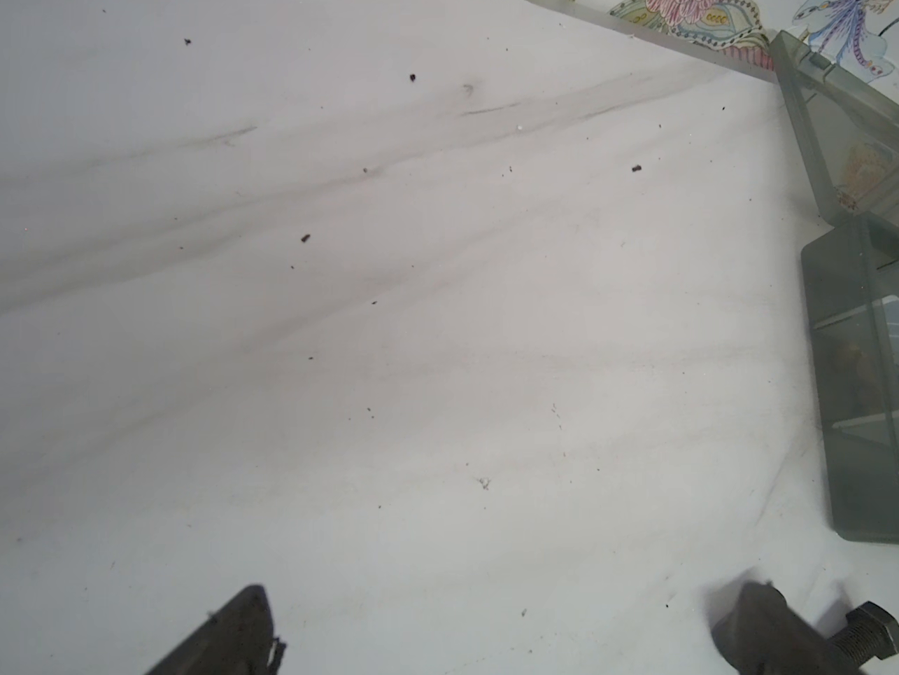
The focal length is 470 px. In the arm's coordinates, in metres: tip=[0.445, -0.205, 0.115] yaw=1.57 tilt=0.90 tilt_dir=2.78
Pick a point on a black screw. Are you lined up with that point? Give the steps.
Black screw: pixel (869, 634)
Where the gripper would land if lowered straight down: (399, 573)
Error right in the image ≈ 0.244 m
Error up in the image ≈ -0.035 m
Image right, in the arm's axes = (cos(yaw), sin(yaw)) = (cos(1.57), sin(1.57)) = (0.001, 1.000)
Image up, in the arm's axes = (-sin(yaw), cos(yaw)) = (-1.000, 0.001)
Move = error right * image right + error up * image up = 0.244 * (0.001, 1.000) + (-0.035) * (-1.000, 0.001) = (0.035, 0.244) m
Goal = tip + move = (0.445, -0.205) + (0.035, 0.244) = (0.480, 0.039) m
Length of the move = sqrt(0.035^2 + 0.244^2) = 0.246 m
Lined up (within 0.02 m)? 0.246 >= 0.02, so no
